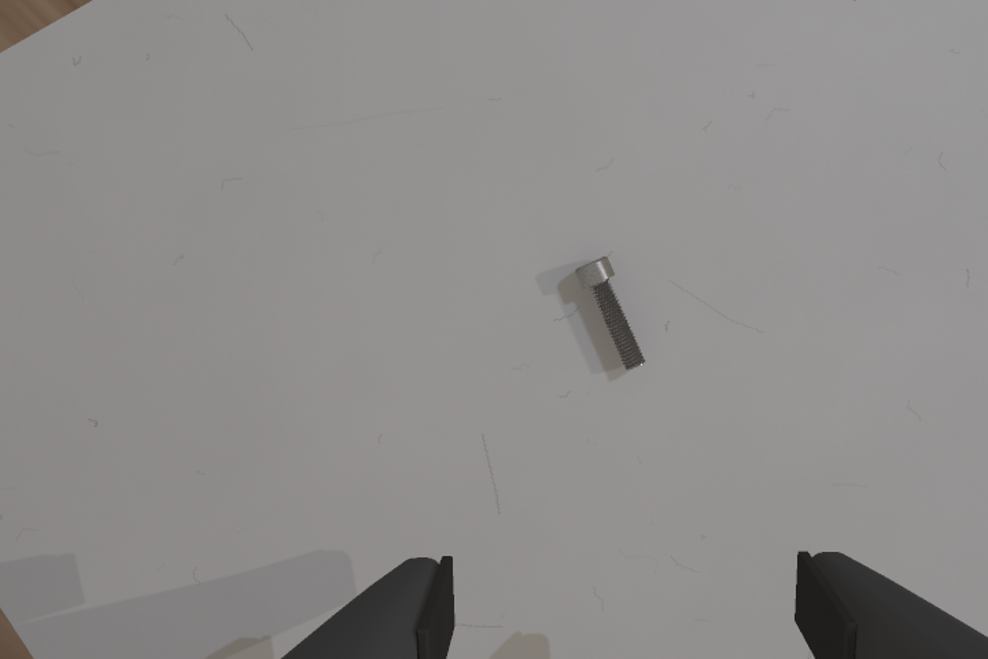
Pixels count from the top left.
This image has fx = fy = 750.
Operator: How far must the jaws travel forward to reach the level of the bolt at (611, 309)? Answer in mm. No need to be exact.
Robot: 68 millimeters.
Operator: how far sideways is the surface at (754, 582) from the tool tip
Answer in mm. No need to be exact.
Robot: 41 millimeters right.
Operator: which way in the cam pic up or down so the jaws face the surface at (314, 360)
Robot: Up.
